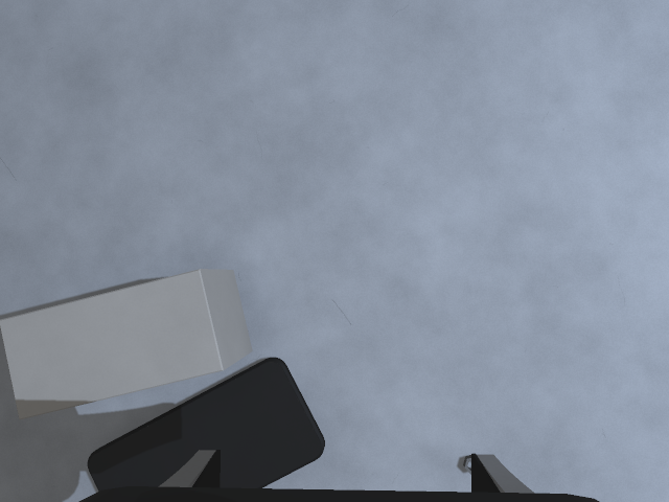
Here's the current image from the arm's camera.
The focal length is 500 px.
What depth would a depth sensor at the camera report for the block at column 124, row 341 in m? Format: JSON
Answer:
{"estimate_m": 0.259}
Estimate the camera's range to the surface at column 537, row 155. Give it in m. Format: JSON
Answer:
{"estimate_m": 0.313}
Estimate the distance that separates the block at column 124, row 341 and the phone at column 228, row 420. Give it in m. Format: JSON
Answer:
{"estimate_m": 0.089}
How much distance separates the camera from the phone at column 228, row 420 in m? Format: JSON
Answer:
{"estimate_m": 0.311}
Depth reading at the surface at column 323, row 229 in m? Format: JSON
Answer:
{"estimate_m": 0.320}
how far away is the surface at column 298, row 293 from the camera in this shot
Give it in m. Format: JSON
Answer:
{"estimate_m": 0.319}
